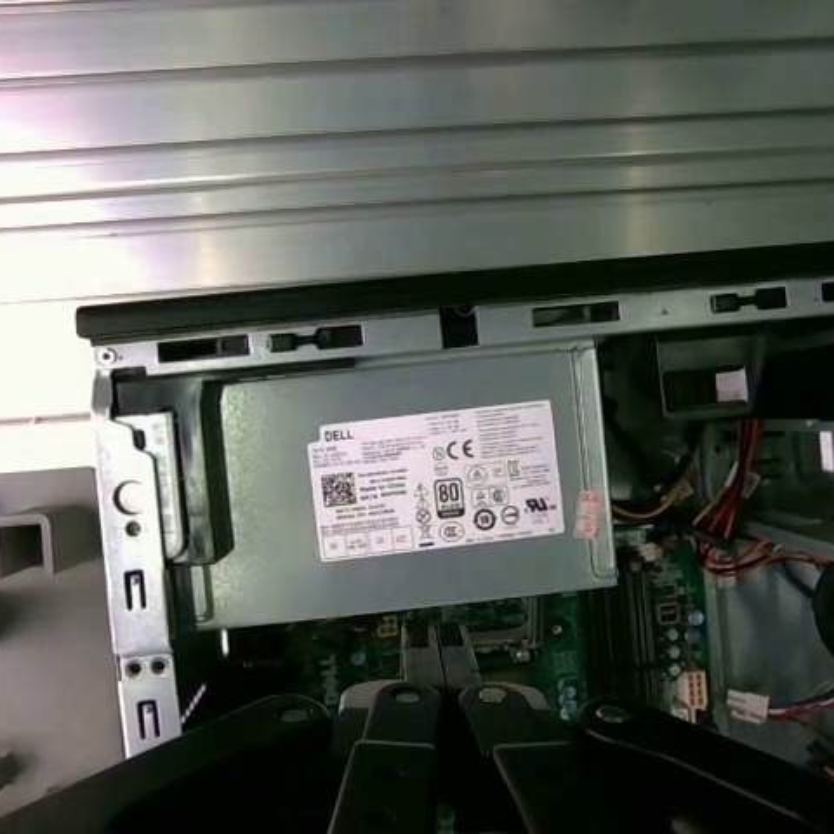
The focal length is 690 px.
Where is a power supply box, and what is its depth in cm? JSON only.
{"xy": [410, 487], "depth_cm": 21.7}
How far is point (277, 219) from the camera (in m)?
0.370
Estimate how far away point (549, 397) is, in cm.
21.8
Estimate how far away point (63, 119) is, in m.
0.367
